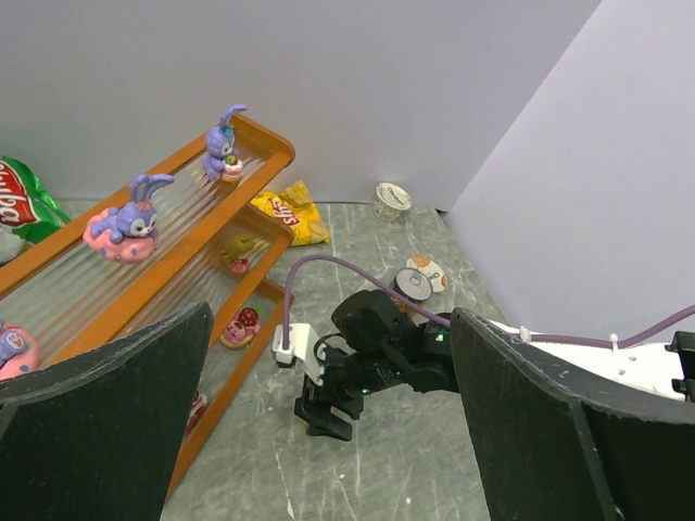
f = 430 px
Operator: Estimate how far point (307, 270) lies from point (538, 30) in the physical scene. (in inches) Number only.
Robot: 25.3
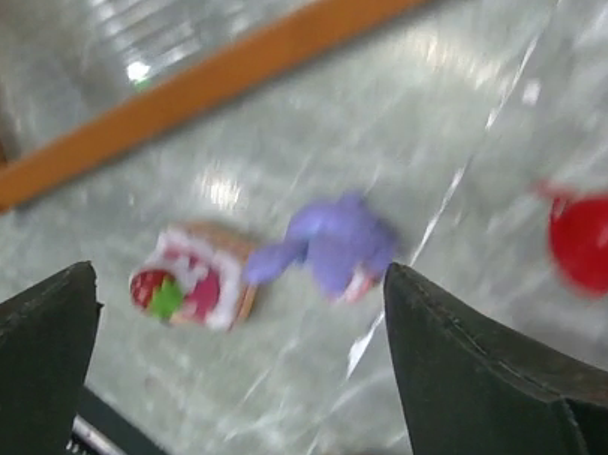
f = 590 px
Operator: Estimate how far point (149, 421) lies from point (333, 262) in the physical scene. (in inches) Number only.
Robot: 7.6
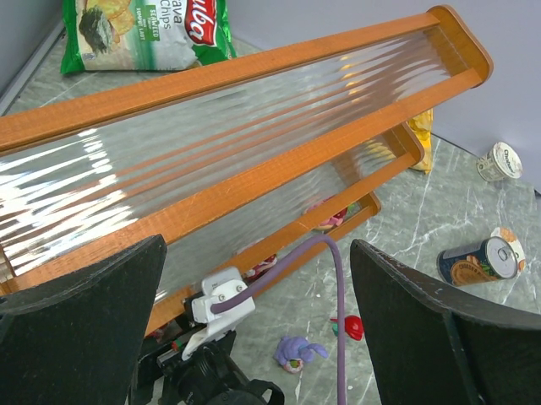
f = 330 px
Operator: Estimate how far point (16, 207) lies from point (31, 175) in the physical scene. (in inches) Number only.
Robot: 0.8
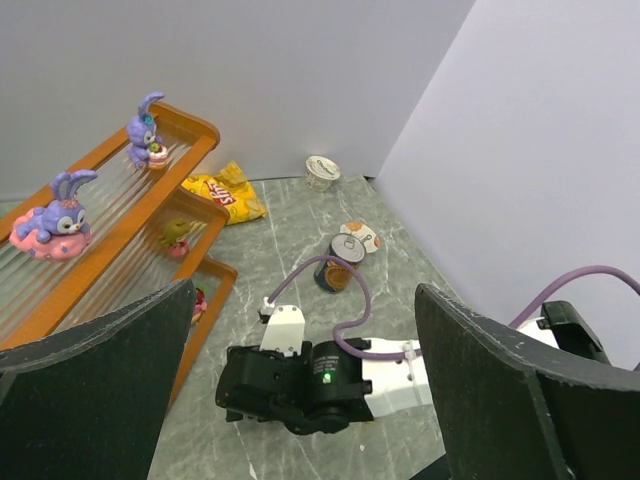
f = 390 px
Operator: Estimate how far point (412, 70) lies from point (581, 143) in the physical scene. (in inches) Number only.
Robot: 15.8
